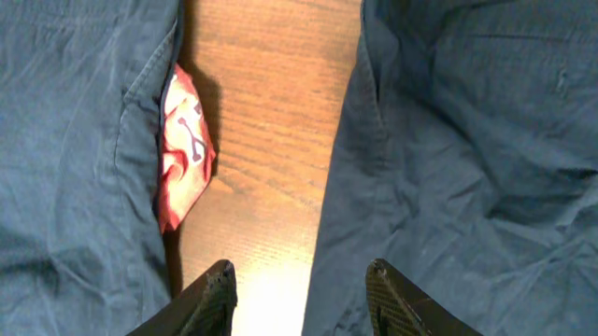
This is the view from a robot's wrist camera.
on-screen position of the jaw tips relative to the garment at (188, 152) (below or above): Below.
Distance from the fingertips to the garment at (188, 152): 7.9 in.
